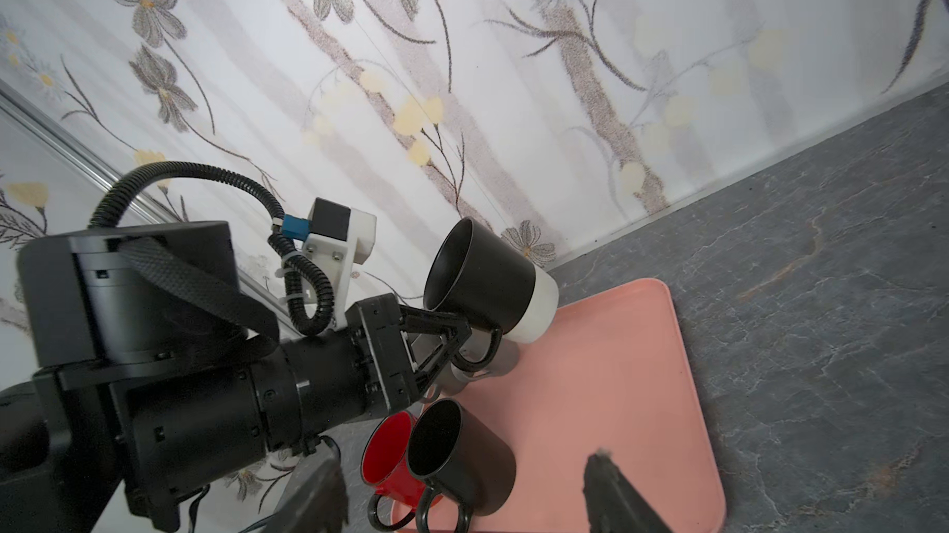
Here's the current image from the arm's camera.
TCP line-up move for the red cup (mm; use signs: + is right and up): [-64, -306]
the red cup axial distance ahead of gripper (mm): 202
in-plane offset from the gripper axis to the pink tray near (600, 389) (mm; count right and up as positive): [156, -190]
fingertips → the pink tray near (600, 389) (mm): 339
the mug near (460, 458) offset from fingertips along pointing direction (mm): 173
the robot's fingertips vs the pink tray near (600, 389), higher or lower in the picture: lower
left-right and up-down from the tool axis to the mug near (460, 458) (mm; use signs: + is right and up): [2, -215]
